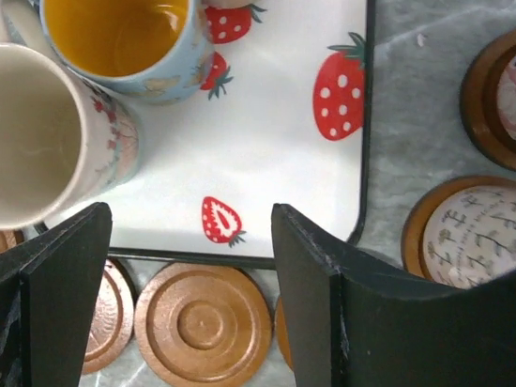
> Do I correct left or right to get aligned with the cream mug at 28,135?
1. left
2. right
1. left
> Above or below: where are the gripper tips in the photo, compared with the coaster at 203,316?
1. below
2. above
2. above
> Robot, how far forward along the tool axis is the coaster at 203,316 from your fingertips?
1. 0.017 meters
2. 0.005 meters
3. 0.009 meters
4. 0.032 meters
4. 0.032 meters
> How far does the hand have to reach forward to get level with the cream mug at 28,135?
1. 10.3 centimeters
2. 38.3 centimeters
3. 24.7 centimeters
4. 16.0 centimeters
1. 10.3 centimeters
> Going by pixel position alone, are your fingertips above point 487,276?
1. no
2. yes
2. yes
